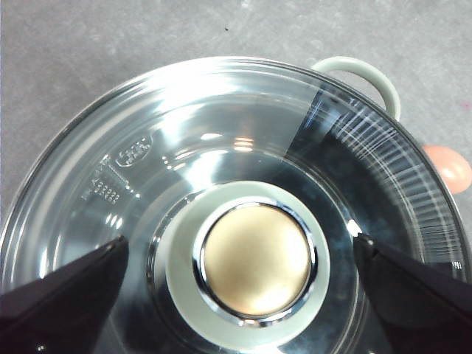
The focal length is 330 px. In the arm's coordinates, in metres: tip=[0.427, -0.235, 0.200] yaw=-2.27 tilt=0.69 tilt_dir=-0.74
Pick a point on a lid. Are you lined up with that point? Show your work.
Lid: at (199, 139)
Spot straight below the gripper: (241, 245)
Offset right in the image ≈ -0.027 m
Offset up in the image ≈ 0.083 m
Image right, in the arm's axes = (cos(yaw), sin(yaw)) = (cos(-2.27), sin(-2.27)) = (-0.644, -0.765)
Image up, in the arm's axes = (-sin(yaw), cos(yaw)) = (0.765, -0.644)
Move = offset right × image right + offset up × image up = -0.027 × (-0.644, -0.765) + 0.083 × (0.765, -0.644) = (0.081, -0.033) m
Goal = tip + move = (0.427, -0.235) + (0.081, -0.033) = (0.508, -0.268) m
Length of the move = √(0.081² + (-0.033)²) = 0.087 m
Lined up (within 0.02 m)? 0.087 ≥ 0.02, so no
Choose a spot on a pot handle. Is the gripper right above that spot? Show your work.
Pot handle: at (363, 69)
Spot straight below the gripper: (241, 245)
Offset right in the image ≈ 0.086 m
Offset up in the image ≈ 0.129 m
Image right, in the arm's axes = (cos(yaw), sin(yaw)) = (cos(-2.27), sin(-2.27)) = (-0.644, -0.765)
Image up, in the arm's axes = (-sin(yaw), cos(yaw)) = (0.765, -0.644)
Move = offset right × image right + offset up × image up = 0.086 × (-0.644, -0.765) + 0.129 × (0.765, -0.644) = (0.043, -0.149) m
Goal = tip + move = (0.427, -0.235) + (0.043, -0.149) = (0.470, -0.384) m
Length of the move = √(0.043² + (-0.149)²) = 0.155 m
Lined up (within 0.02 m)? 0.155 ≥ 0.02, so no
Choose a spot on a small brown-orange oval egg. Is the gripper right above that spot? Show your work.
Small brown-orange oval egg: at (454, 169)
Spot straight below the gripper: (241, 245)
Offset right in the image ≈ 0.203 m
Offset up in the image ≈ 0.090 m
Image right, in the arm's axes = (cos(yaw), sin(yaw)) = (cos(-2.27), sin(-2.27)) = (-0.644, -0.765)
Image up, in the arm's axes = (-sin(yaw), cos(yaw)) = (0.765, -0.644)
Move = offset right × image right + offset up × image up = 0.203 × (-0.644, -0.765) + 0.090 × (0.765, -0.644) = (-0.062, -0.213) m
Goal = tip + move = (0.427, -0.235) + (-0.062, -0.213) = (0.365, -0.448) m
Length of the move = √((-0.062)² + (-0.213)²) = 0.222 m
Lined up (within 0.02 m)? 0.222 ≥ 0.02, so no
